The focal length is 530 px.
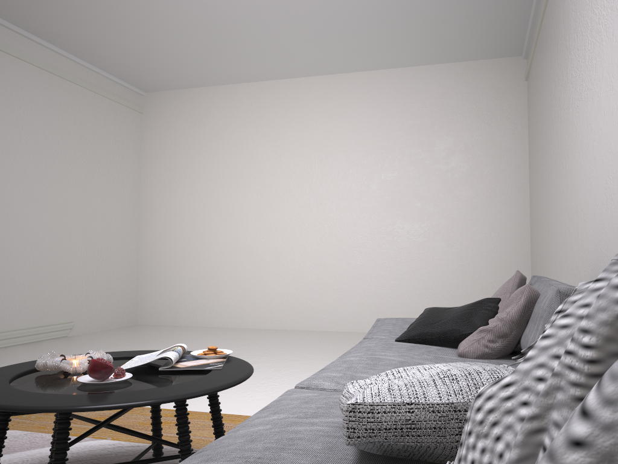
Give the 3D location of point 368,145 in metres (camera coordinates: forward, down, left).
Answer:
(6.58, -1.07, -0.47)

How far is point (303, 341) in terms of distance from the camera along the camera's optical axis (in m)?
5.74

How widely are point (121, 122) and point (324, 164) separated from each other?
276 cm

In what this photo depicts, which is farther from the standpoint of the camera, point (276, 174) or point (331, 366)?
point (276, 174)

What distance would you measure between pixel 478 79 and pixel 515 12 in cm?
122

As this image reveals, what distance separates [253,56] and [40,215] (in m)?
2.91

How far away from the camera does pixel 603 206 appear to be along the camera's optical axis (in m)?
2.48

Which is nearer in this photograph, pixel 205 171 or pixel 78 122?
pixel 78 122

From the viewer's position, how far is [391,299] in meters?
6.40

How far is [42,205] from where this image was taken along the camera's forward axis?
5.74m

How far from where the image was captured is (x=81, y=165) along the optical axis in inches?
248

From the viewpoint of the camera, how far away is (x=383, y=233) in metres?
6.47

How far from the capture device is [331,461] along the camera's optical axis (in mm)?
976

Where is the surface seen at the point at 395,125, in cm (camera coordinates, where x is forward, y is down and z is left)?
(650, -130, -79)

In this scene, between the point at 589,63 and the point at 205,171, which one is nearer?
the point at 589,63

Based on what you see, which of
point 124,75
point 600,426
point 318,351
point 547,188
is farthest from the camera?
point 124,75

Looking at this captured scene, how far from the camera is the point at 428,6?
4980mm

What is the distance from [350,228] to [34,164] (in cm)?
357

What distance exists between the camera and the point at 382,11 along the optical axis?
5.08 meters

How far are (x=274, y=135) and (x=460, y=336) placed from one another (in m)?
5.12

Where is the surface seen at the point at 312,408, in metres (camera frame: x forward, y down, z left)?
(1.37, 0.45, 0.05)

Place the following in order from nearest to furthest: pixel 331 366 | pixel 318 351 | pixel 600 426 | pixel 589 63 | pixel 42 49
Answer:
pixel 600 426, pixel 331 366, pixel 589 63, pixel 318 351, pixel 42 49

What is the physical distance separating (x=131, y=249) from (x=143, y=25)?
305 cm
